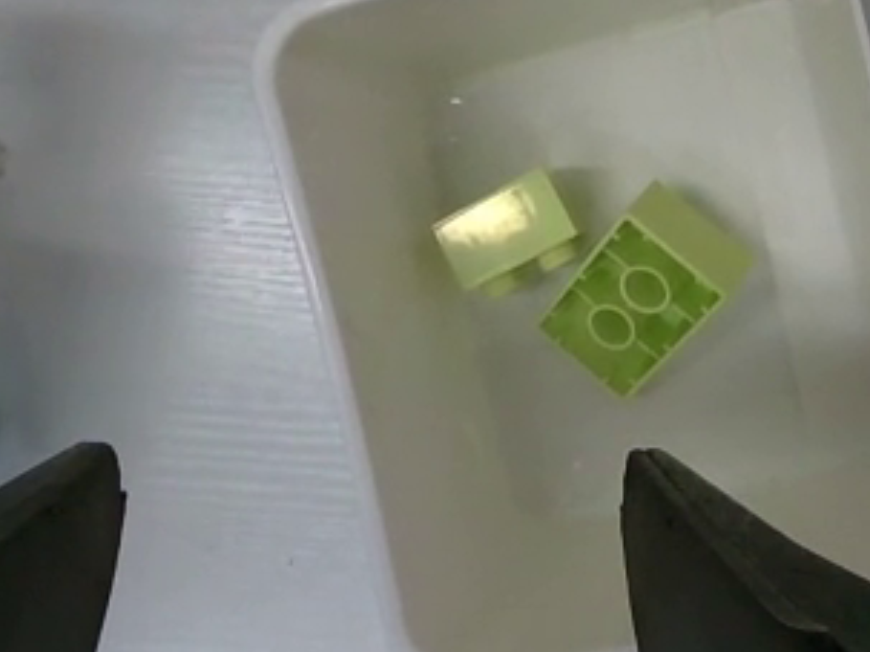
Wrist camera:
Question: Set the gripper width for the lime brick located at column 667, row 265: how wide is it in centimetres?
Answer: 3.2

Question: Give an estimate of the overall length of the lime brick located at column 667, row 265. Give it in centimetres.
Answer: 4.9

